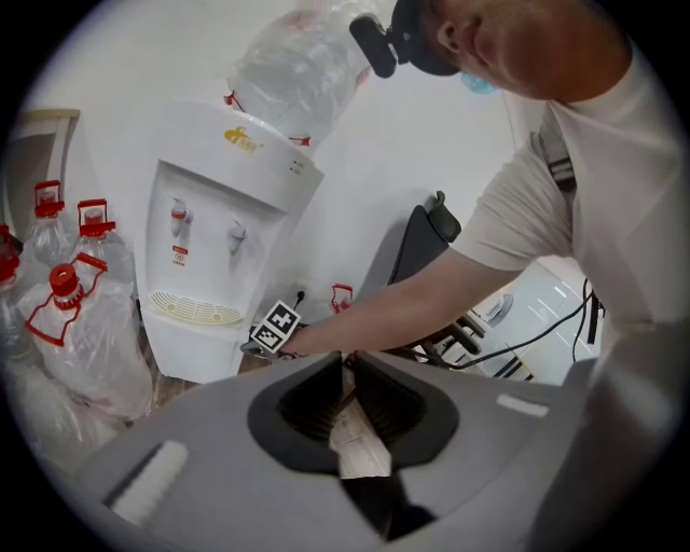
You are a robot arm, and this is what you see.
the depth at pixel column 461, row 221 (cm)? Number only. 96
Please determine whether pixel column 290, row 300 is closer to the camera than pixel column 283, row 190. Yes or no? No.
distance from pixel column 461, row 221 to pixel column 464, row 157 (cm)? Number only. 42
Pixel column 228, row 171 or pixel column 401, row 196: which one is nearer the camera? pixel column 228, row 171
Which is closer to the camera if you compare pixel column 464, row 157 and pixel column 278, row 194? pixel column 278, row 194
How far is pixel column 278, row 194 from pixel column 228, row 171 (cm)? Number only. 9
